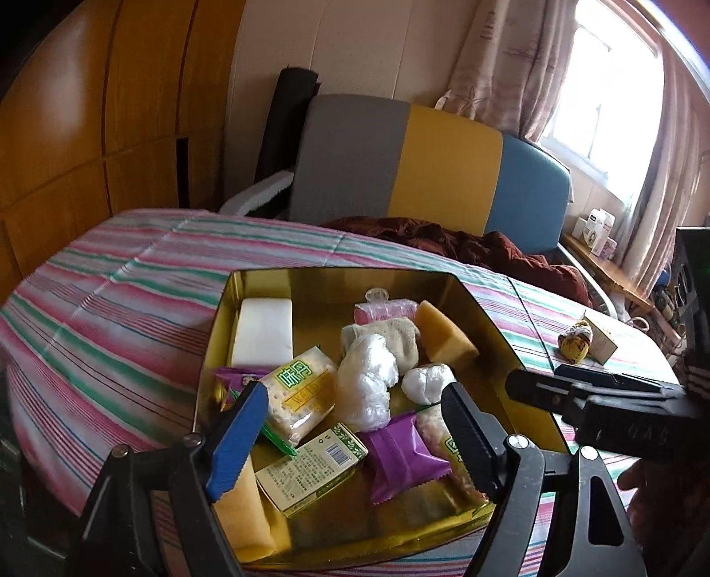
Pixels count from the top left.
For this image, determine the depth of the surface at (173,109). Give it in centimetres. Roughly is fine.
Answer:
65 centimetres
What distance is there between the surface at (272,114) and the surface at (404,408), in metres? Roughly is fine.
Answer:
1.19 metres
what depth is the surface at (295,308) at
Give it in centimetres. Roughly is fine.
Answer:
32 centimetres
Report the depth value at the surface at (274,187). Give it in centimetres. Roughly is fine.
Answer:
79 centimetres
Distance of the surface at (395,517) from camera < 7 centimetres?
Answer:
no
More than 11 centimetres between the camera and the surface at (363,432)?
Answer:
yes
